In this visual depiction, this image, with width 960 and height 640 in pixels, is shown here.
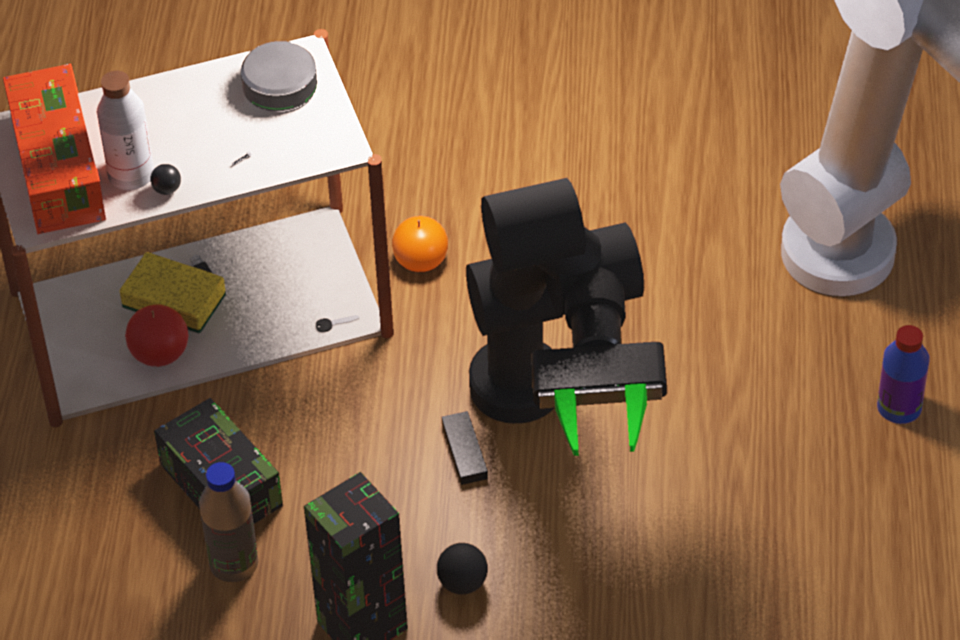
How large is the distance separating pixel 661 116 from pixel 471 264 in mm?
530

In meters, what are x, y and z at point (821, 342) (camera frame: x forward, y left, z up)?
(3.305, -0.401, -0.026)

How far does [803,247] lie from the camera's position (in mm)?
3355

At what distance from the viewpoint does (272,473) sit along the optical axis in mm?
3117

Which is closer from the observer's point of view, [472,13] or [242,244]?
[242,244]

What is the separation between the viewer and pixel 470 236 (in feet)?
11.239

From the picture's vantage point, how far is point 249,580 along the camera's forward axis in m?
3.103

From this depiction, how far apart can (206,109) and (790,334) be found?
0.736 m

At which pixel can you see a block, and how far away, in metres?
(464,448), 3.195 metres

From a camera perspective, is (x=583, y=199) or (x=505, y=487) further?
(x=583, y=199)

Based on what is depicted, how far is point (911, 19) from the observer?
295.2 cm

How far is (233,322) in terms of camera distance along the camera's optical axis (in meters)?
3.335

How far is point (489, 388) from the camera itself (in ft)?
10.585

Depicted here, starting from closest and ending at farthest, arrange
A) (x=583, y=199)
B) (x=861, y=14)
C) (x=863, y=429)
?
(x=861, y=14)
(x=863, y=429)
(x=583, y=199)

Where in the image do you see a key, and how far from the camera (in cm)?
(329, 323), 332.6 cm

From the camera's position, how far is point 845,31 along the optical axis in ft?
11.949

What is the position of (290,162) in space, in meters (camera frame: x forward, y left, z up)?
(3.101, 0.209, 0.174)

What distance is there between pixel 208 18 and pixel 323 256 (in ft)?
1.505

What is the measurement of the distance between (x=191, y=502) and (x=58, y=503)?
5.93 inches
